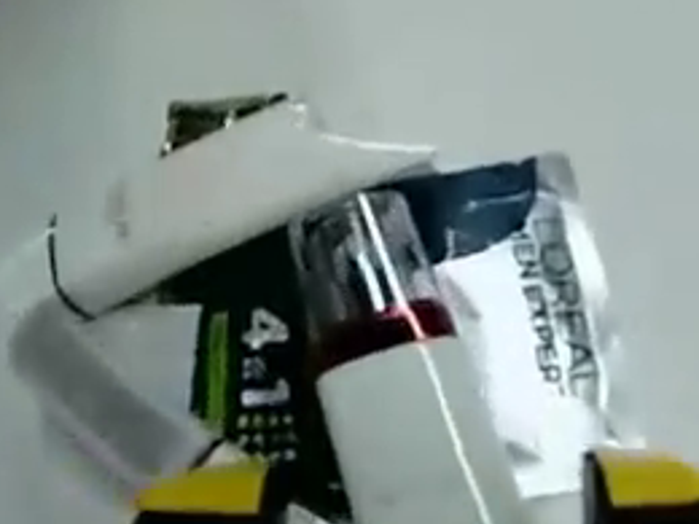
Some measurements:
**Of the flat sachet located at [528, 304] and the spot at [329, 361], which one is farther from the camera?**
the flat sachet located at [528, 304]

**From the flat sachet located at [528, 304], how far is the spot located at [254, 372] (inches)?**
approximately 3.6 inches

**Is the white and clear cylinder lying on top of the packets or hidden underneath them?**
It is lying on top of the packets.

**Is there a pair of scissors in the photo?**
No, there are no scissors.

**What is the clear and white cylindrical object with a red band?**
It looks like a small tube or bottle with a clear end and a white body.

**How far is the spot at [270, 227] from where the picture was taken (inches)?**
approximately 7.6 inches

